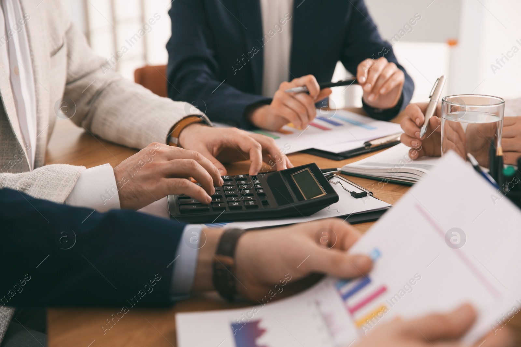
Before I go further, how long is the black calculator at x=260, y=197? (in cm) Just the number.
19.6
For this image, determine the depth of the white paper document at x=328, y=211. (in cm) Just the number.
72.9
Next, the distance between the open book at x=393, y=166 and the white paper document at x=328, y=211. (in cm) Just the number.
16.9
